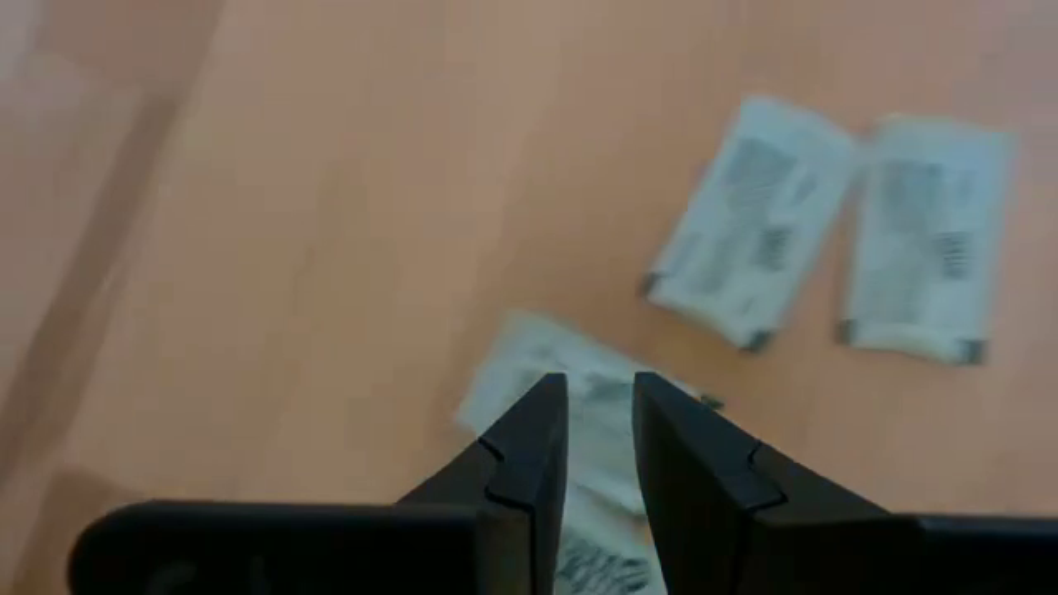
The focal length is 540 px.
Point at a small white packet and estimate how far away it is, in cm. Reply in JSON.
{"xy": [736, 258], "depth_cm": 14.1}
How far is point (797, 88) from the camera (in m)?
0.143
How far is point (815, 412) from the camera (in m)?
0.139
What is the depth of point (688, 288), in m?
0.141
